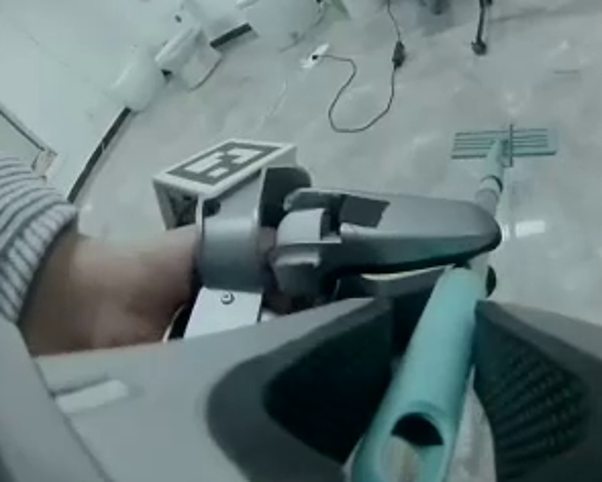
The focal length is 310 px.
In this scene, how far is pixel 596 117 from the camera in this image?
0.598m

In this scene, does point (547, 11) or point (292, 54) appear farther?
point (292, 54)

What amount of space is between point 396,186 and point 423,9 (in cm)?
126.1

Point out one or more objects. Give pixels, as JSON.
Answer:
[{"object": "teal grip", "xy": [403, 436]}]

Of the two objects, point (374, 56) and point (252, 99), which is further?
point (252, 99)

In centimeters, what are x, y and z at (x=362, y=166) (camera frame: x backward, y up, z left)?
(-113.2, 27.4, -21.9)

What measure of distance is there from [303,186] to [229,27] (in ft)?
11.329

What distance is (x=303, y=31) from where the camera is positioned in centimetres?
201.8

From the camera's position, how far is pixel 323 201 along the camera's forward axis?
166mm

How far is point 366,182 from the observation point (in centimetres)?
109.1

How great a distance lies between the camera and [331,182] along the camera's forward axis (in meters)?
1.195

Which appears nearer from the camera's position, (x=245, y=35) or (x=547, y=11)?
(x=547, y=11)

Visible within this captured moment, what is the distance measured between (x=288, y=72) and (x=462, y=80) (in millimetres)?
1220

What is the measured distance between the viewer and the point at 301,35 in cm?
203.2

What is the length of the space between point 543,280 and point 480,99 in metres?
0.713

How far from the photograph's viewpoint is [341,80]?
4.823 feet

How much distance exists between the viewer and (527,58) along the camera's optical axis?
83.0 cm

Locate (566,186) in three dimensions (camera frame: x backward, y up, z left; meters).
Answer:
(-0.627, 0.110, -0.712)
